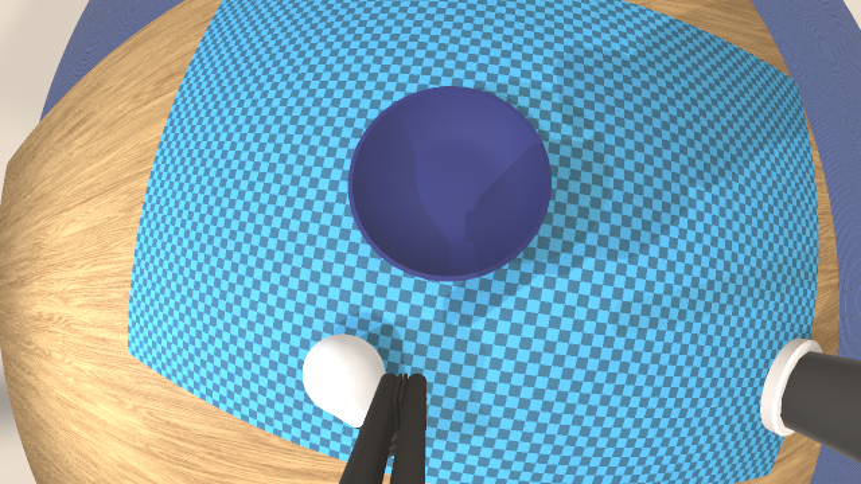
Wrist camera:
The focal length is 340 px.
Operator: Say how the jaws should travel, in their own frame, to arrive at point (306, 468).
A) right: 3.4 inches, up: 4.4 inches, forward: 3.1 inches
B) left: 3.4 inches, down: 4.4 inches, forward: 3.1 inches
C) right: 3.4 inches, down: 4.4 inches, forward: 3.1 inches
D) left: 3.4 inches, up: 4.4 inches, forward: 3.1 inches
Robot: B
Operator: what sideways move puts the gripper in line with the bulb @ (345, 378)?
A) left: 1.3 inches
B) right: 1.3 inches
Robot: A
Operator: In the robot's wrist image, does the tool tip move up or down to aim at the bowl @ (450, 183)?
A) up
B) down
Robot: A
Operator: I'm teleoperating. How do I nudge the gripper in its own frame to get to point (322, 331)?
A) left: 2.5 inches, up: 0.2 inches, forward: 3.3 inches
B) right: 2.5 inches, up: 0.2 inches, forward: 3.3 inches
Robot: A
